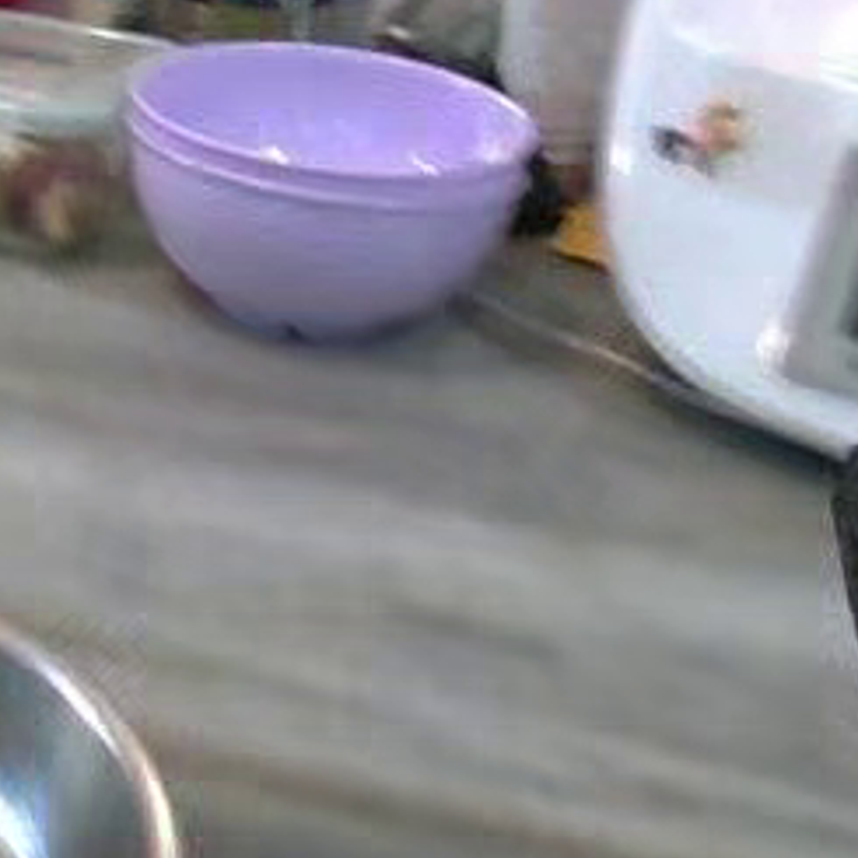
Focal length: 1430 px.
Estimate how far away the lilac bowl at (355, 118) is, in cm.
49.3
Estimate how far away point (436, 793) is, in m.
0.287
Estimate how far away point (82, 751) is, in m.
0.236
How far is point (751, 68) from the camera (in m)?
0.476
